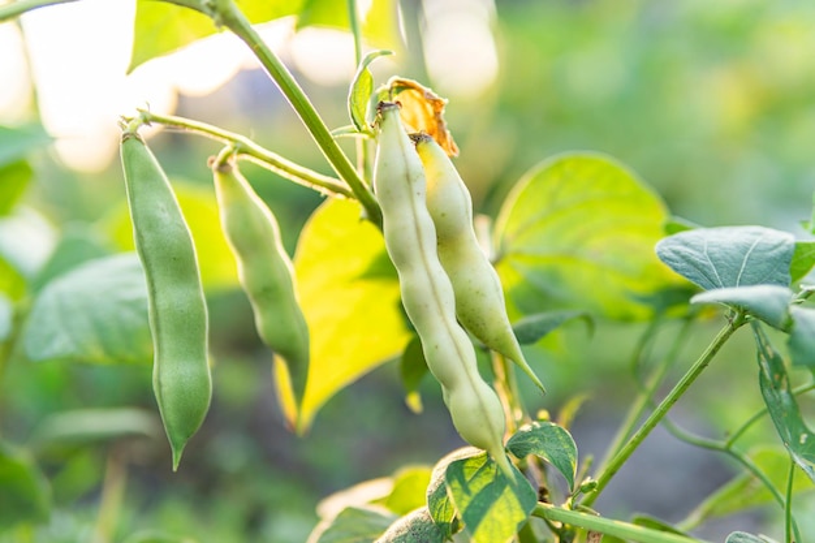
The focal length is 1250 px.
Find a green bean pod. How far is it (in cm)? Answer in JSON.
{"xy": [431, 289], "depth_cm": 33.8}
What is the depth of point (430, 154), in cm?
34.9
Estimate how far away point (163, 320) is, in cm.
36.1
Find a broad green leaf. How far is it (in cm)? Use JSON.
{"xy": [344, 301], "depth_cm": 47.5}
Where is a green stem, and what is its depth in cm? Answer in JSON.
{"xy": [253, 154], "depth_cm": 36.4}
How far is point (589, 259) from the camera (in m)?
0.490
